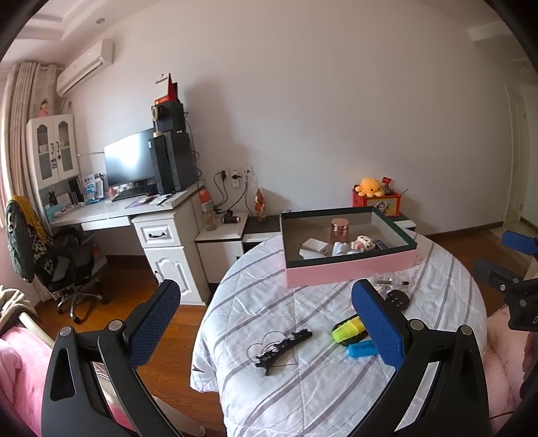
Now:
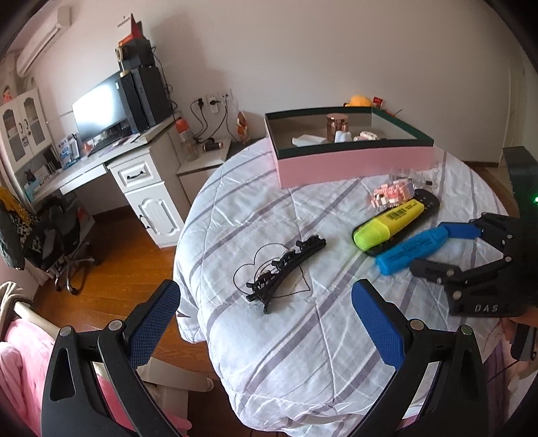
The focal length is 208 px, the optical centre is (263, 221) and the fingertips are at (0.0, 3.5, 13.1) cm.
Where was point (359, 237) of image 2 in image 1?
[335, 334]
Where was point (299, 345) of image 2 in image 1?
[285, 395]
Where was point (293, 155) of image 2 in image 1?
[298, 265]
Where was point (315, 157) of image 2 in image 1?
[315, 267]
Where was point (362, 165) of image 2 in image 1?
[353, 271]
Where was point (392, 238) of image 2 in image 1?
[361, 333]
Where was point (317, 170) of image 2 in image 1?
[316, 276]
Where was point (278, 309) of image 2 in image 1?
[274, 374]
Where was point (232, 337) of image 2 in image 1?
[242, 387]
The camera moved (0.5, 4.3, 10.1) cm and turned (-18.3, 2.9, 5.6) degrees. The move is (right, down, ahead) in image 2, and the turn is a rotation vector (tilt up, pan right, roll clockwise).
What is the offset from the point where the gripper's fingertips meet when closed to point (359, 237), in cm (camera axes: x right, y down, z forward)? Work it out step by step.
In image 1: (335, 334)
Lens distortion: too large to triangulate
Estimated depth ≈ 17.3 cm
Right of the camera ≈ 8.6 cm
Down from the camera ≈ 1.5 cm
From the fingertips = (right, down, depth) - fingertips = (8.6, 1.5, 17.3) - (0.0, 3.5, 13.1) = (8.6, -2.0, 4.2) cm
Would the fingertips close on that exact spot? no
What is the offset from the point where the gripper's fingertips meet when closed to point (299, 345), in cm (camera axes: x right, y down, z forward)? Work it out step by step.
In image 1: (285, 395)
Lens distortion: too large to triangulate
Estimated depth ≈ 13.2 cm
Right of the camera ≈ 2.6 cm
Down from the camera ≈ 9.2 cm
From the fingertips = (right, down, depth) - fingertips = (2.6, 9.2, 13.2) - (0.0, 3.5, 13.1) = (2.6, 5.7, 0.1) cm
Would the fingertips close on that exact spot? no
